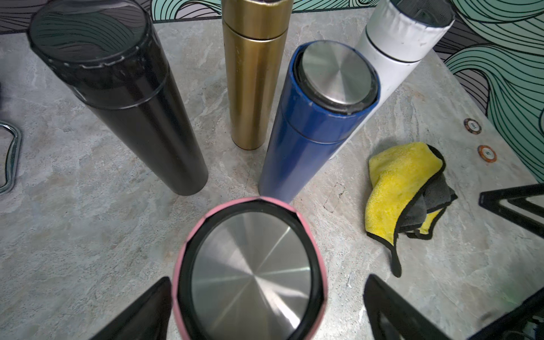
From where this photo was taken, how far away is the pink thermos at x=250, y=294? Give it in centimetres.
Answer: It's about 7.5 centimetres away.
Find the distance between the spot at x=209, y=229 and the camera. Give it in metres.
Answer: Approximately 0.082 metres.
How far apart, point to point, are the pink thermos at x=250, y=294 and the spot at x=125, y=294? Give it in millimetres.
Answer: The distance is about 268 millimetres.
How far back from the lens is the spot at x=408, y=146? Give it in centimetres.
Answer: I'd estimate 32.0 centimetres.
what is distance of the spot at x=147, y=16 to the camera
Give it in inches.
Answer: I'd estimate 4.6 inches.
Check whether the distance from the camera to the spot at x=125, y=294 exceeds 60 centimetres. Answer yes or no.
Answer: no
